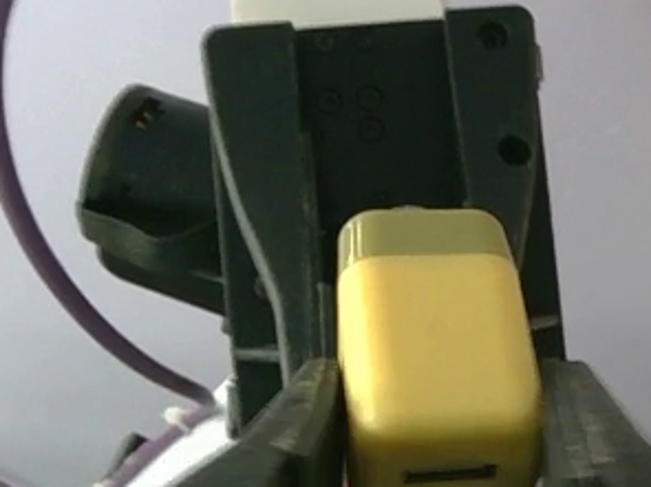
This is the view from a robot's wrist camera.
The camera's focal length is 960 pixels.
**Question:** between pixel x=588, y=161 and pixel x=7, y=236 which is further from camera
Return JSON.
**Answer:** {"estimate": "pixel x=7, y=236"}

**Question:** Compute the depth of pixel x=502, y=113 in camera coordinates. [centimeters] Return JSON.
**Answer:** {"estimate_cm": 21.5}

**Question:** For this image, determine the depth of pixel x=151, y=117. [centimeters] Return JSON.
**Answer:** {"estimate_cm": 32.3}

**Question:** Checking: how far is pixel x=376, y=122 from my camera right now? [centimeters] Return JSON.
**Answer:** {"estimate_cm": 23.5}

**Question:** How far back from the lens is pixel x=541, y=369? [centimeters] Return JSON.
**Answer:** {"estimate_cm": 13.1}

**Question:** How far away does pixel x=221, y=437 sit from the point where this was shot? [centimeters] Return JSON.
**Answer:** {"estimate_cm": 43.1}

